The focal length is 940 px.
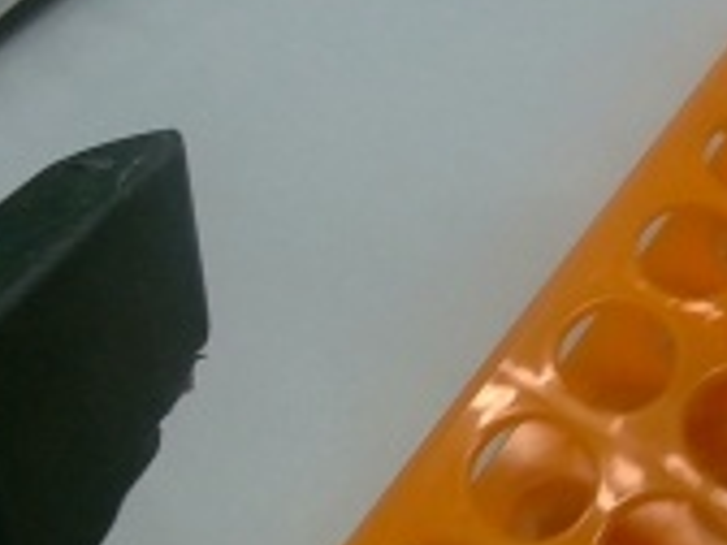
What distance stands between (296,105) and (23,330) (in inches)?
7.75

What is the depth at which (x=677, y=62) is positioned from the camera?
231mm

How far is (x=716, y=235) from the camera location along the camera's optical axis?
14.9cm

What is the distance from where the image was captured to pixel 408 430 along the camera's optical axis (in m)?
0.20

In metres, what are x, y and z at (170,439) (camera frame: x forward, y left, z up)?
(0.219, 0.040, -0.035)

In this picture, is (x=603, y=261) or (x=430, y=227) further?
(x=430, y=227)

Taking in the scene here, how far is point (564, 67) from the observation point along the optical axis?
24.2 centimetres

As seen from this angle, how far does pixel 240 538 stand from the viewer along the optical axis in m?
0.20

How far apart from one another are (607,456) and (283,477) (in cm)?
8.8

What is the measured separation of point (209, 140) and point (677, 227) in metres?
0.15

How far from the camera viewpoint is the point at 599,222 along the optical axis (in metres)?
0.16

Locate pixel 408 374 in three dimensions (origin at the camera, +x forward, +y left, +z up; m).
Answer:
(0.208, -0.011, -0.022)

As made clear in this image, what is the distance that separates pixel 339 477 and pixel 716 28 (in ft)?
0.48

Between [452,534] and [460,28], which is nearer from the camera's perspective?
[452,534]

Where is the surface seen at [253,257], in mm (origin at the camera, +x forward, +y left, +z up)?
(239, 26, 4)

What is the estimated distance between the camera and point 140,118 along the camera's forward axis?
27.8cm

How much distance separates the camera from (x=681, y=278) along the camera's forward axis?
0.15 metres

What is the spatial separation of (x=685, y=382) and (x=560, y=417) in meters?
0.02

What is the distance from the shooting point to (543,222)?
0.22 meters

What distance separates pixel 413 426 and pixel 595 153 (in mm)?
79

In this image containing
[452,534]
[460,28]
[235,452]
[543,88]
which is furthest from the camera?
[460,28]

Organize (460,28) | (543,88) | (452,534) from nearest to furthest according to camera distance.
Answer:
1. (452,534)
2. (543,88)
3. (460,28)
